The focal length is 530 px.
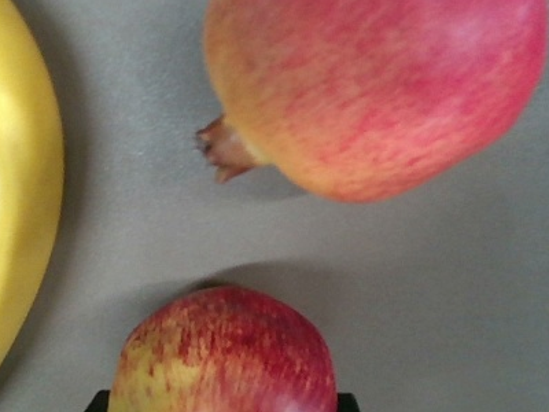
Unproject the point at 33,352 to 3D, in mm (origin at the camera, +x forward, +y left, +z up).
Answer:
(191, 89, -54)

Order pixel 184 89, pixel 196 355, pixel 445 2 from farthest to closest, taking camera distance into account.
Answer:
1. pixel 184 89
2. pixel 196 355
3. pixel 445 2

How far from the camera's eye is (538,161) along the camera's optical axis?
175 millimetres

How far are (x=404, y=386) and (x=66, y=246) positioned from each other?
0.131 m

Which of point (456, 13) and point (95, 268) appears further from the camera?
point (95, 268)

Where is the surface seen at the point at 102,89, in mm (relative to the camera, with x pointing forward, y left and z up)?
(172, 56, 37)

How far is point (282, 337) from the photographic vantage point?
141 mm

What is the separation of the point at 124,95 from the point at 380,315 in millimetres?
114

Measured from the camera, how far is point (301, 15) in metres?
0.102

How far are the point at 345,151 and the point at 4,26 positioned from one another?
0.102m

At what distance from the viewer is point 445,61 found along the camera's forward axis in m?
0.102

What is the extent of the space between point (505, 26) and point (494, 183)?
83 mm

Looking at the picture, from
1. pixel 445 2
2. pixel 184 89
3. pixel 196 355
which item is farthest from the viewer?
pixel 184 89

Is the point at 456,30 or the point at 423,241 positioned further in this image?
the point at 423,241

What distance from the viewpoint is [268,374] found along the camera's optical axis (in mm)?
130

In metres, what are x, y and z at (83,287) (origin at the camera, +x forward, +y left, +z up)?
(0.186, 0.068, -0.029)

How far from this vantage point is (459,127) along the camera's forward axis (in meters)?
0.108

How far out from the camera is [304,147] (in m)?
0.113

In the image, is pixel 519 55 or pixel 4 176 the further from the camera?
pixel 4 176

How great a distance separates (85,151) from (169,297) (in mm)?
57

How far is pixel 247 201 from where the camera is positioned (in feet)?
0.586

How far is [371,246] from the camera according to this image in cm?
18.1

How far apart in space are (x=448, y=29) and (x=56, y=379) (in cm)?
17.6
